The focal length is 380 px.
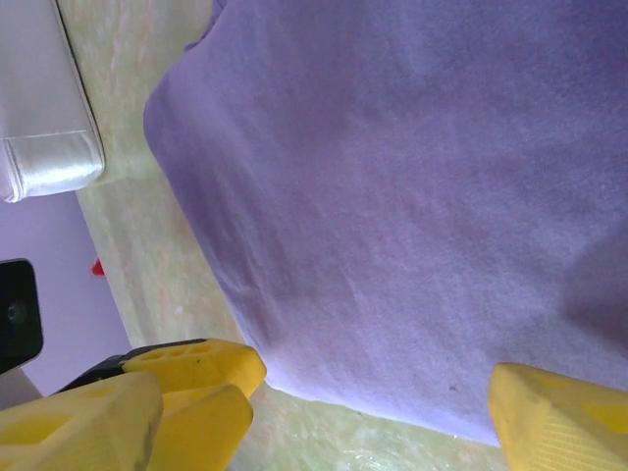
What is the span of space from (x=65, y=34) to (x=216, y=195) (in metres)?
0.37

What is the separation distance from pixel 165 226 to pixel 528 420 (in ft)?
1.14

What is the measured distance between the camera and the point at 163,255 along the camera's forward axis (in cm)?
39.5

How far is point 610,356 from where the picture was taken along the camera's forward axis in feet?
0.32

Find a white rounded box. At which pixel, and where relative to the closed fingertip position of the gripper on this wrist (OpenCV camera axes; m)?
(39, 108), offset (-0.292, -0.170, 0.303)

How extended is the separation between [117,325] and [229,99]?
67.0 cm

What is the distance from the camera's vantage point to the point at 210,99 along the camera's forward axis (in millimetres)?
170

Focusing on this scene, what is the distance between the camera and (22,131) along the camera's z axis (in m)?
0.39

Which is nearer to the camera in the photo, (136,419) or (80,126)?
(136,419)

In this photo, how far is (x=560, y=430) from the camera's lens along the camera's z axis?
0.220 feet

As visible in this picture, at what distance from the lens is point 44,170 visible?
0.41m

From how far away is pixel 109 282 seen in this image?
62.1cm

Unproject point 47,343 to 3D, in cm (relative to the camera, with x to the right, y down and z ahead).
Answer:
(-45.1, 18.1, 63.3)

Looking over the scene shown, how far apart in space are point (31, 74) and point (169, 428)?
43.7 centimetres

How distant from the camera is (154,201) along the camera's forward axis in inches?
14.52

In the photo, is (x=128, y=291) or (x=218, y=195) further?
(x=128, y=291)

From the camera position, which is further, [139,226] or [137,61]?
[139,226]

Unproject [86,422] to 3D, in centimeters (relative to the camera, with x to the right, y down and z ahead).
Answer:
(-4.1, 3.3, 6.8)
